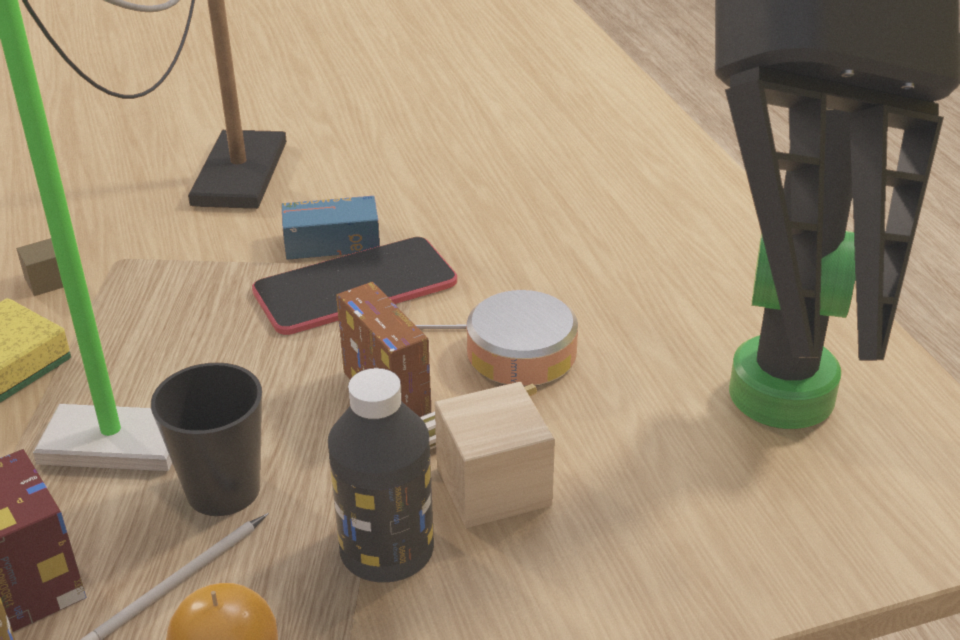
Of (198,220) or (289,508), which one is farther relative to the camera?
(198,220)

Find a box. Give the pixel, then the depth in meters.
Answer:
(384, 343), 0.856 meters

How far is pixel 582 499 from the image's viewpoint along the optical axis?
33.07 inches

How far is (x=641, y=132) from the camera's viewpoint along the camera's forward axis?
1255 mm

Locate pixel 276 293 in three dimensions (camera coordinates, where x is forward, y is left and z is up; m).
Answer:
(1.019, 0.167, 0.022)

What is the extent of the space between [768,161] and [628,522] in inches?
15.60

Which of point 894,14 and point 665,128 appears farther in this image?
point 665,128

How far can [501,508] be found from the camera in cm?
81.9

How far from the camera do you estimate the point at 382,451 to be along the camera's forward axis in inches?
28.50

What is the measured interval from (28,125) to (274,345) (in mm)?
302

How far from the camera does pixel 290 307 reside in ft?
3.291

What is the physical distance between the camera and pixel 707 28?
9.948 ft

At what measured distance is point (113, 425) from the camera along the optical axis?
2.847 feet

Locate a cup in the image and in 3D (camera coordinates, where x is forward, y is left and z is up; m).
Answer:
[220,453], at (0.786, 0.164, -0.085)

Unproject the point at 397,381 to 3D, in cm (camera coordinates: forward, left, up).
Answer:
(72.6, 4.8, -3.6)

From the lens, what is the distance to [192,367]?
82.3 centimetres

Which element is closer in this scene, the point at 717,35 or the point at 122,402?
the point at 717,35

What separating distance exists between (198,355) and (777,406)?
1.444 ft

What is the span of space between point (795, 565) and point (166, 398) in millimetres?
420
